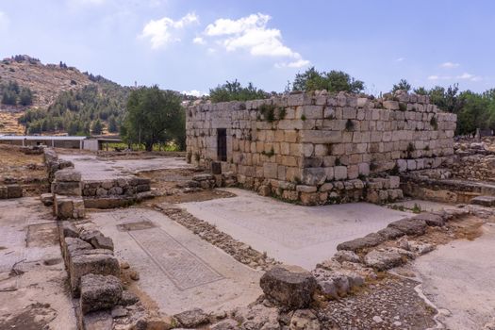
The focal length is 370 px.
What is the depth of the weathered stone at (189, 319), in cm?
395.7
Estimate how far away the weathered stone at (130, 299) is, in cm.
431.6
